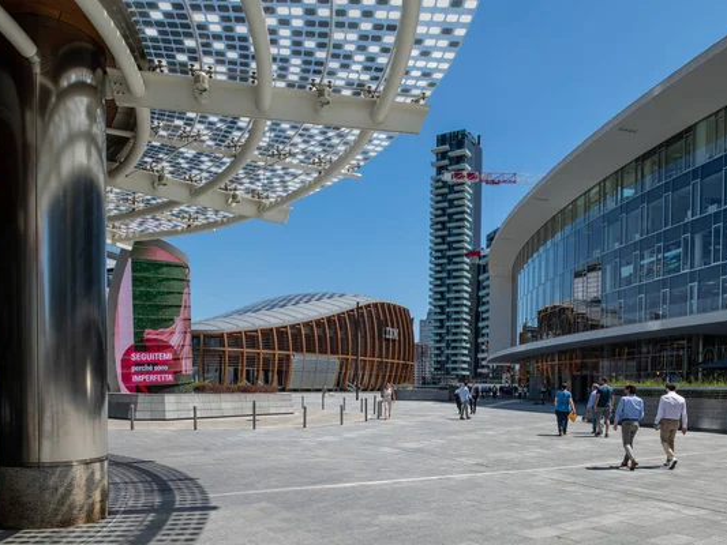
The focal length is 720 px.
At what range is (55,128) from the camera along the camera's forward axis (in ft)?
25.9

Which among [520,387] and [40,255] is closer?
[40,255]

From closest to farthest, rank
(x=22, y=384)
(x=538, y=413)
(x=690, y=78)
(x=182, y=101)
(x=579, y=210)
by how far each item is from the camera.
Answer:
1. (x=22, y=384)
2. (x=182, y=101)
3. (x=690, y=78)
4. (x=538, y=413)
5. (x=579, y=210)

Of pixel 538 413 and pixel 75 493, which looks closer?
pixel 75 493

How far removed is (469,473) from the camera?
12.2 m

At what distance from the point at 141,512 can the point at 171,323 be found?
67.0ft

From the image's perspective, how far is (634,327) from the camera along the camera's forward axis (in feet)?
113

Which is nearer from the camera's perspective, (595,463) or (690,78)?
(595,463)

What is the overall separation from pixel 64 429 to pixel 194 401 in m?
18.5

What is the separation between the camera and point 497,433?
69.1 ft

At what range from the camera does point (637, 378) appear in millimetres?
37570

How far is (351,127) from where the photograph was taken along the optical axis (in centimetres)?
1070

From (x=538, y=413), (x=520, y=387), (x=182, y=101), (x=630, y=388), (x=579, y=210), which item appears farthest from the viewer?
(x=520, y=387)

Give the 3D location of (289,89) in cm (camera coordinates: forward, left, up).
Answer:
(1050, 107, 268)

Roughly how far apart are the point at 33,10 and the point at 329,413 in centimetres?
2545

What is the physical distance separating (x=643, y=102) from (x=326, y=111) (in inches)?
978

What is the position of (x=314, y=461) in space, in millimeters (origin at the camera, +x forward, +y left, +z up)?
(13690, 934, -3597)

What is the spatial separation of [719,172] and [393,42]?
24.7 meters

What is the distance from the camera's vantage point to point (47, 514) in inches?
295

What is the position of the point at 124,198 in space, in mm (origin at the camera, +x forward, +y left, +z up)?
(18660, 6177, 1925)

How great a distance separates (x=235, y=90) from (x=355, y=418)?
66.7ft

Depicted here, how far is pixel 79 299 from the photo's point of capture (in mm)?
7959

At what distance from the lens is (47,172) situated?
25.7ft
